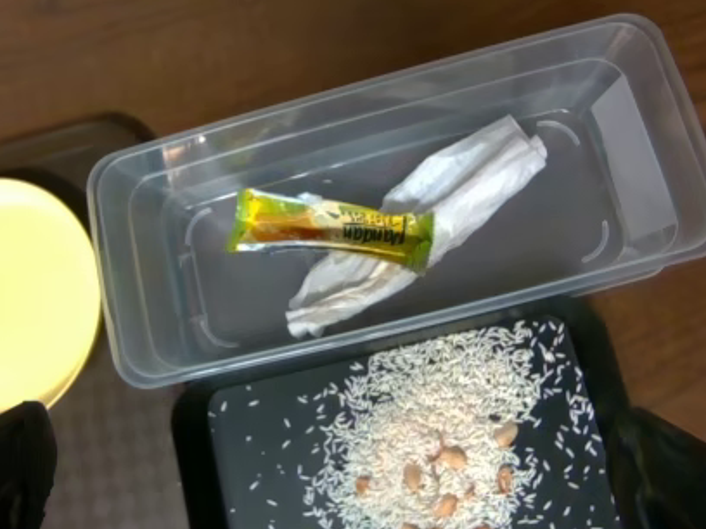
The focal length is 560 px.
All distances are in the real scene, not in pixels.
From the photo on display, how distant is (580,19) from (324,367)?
11.94 inches

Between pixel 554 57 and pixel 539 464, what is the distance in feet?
0.802

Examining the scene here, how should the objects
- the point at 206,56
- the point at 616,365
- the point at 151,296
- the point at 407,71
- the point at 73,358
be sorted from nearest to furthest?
the point at 407,71, the point at 151,296, the point at 616,365, the point at 73,358, the point at 206,56

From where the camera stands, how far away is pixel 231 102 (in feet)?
1.361

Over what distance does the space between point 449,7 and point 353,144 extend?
13.4 cm

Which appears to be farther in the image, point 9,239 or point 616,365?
point 9,239

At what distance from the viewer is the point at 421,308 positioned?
1.235 ft

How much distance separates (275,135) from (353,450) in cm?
20.7

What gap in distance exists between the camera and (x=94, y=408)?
0.391 m

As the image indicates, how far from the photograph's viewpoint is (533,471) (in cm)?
36.0

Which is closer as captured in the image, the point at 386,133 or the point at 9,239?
the point at 386,133

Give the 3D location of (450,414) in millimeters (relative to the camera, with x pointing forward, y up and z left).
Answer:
(368, -96, -62)

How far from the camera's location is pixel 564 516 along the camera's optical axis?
1.168 feet

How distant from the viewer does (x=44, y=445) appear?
92 millimetres

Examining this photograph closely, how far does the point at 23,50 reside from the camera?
437 millimetres

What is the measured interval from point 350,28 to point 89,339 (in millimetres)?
294

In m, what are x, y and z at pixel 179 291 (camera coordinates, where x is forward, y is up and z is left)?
(0.386, -0.019, 0.121)

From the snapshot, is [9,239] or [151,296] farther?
[9,239]

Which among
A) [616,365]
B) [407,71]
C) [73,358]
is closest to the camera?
[407,71]

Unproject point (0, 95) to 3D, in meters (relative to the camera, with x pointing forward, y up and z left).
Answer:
(0.434, 0.137, 0.286)

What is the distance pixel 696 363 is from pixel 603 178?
0.130 metres

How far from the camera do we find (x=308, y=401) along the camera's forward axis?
1.240 feet

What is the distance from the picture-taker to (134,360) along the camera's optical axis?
0.957ft
